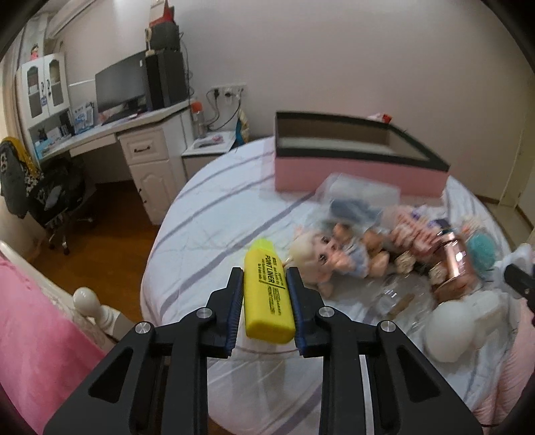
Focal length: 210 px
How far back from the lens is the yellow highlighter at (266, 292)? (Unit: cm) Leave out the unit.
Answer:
8.6
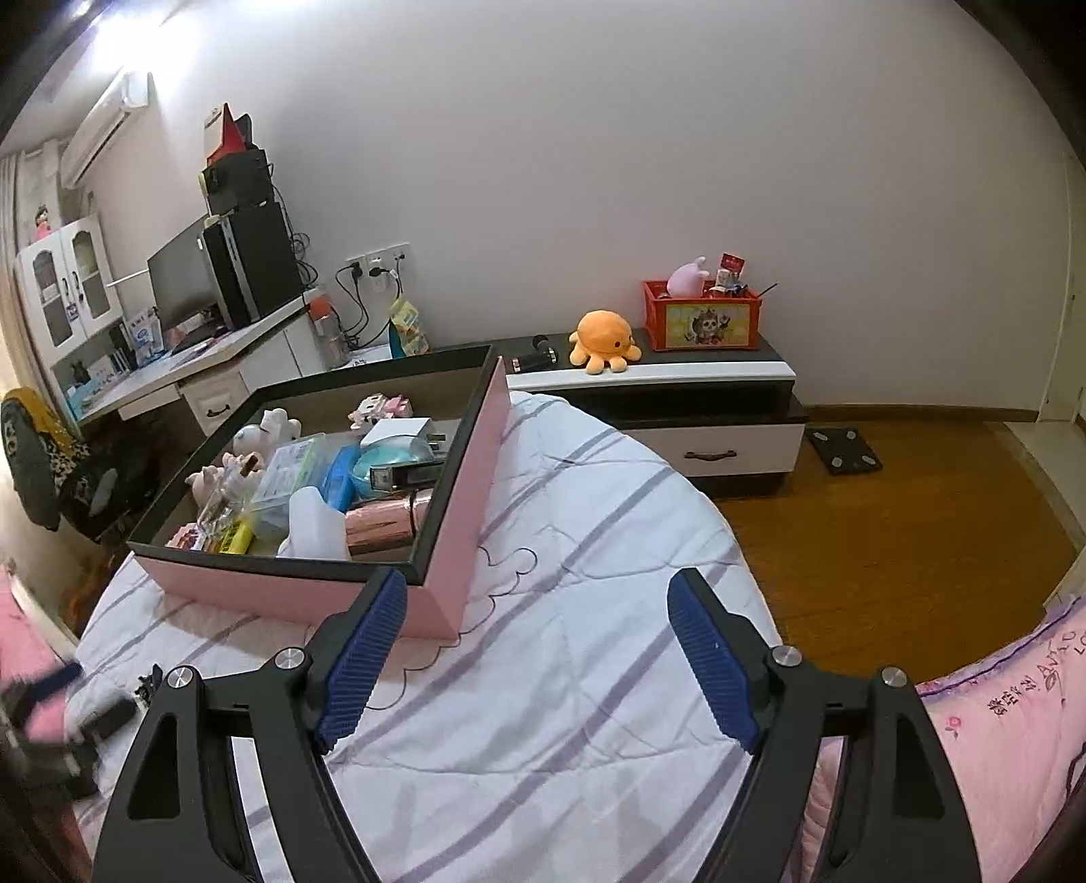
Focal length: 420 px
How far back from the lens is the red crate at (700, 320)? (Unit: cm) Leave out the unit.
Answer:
105.1
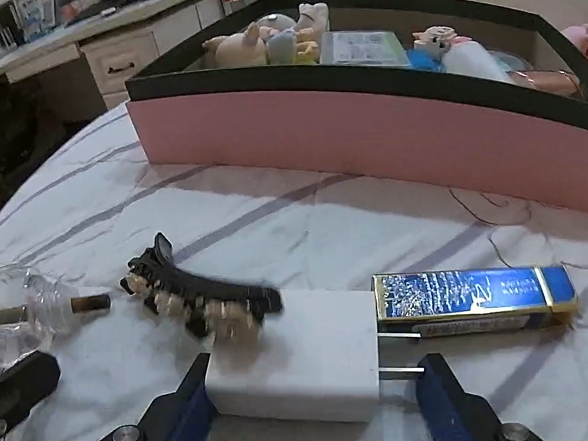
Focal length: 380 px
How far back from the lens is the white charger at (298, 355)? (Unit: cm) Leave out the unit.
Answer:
10.5
